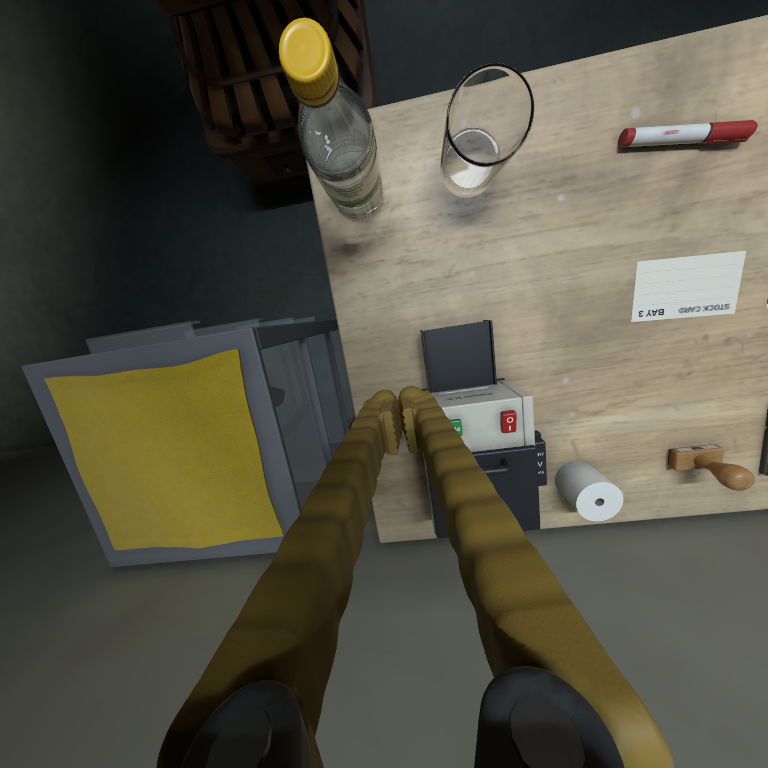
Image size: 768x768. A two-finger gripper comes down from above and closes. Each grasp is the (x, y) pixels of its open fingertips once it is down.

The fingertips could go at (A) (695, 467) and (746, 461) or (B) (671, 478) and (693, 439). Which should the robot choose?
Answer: A

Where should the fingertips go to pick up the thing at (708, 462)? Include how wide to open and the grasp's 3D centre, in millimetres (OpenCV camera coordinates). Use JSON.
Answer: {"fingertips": [[714, 491], [731, 446]], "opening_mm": 65, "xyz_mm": [443, 112, 383]}

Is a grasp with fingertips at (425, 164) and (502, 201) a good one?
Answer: No

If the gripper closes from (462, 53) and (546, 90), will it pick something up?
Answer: No

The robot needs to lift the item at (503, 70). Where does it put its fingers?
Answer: [[435, 147], [501, 180]]

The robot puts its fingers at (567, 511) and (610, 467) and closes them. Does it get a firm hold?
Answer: Yes

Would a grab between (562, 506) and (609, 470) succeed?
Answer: Yes

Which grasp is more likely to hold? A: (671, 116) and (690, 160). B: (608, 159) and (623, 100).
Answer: A

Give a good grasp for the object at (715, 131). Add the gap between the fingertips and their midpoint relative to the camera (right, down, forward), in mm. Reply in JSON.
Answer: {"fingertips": [[676, 156], [683, 120]], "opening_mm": 36, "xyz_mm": [342, -284, 338]}

